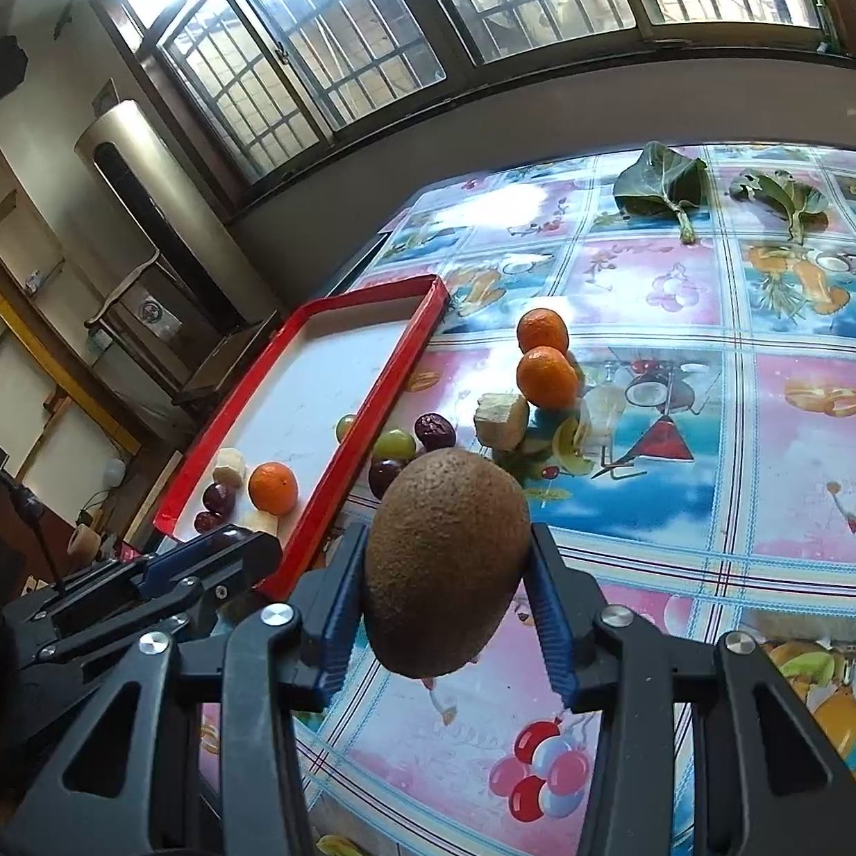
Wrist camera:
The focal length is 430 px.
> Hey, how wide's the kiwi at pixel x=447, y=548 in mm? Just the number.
35
